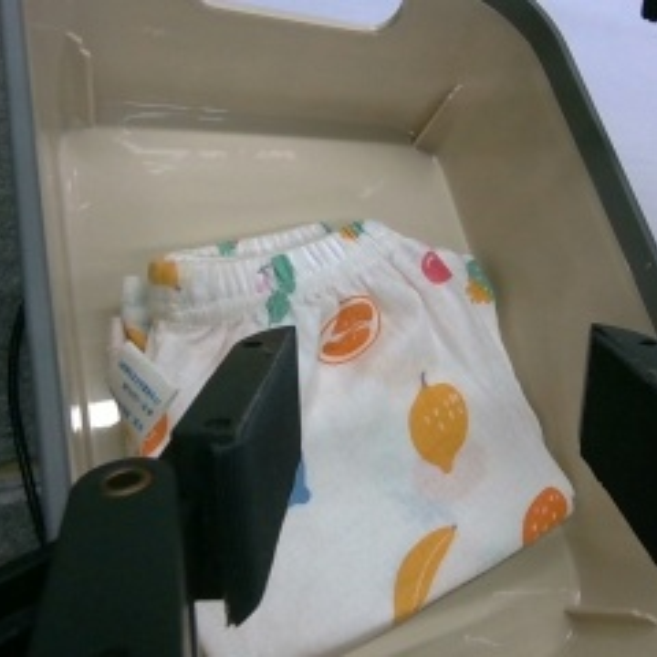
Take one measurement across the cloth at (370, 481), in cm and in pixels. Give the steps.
Physical size ≈ 14.0 cm
Endpoints: (326, 236), (395, 621)
Size in the image = sqrt((395 - 326)^2 + (621 - 236)^2) = 391 px
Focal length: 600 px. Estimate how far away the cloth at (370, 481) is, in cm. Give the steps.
Depth = focal length * physical size / size in the image = 600 * 14.0 / 391 = 21.5 cm
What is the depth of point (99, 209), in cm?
22.1
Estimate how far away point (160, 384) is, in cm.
16.5
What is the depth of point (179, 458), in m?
0.073
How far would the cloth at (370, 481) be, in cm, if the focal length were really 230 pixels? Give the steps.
Depth = focal length * physical size / size in the image = 230 * 14.0 / 391 = 8.2 cm
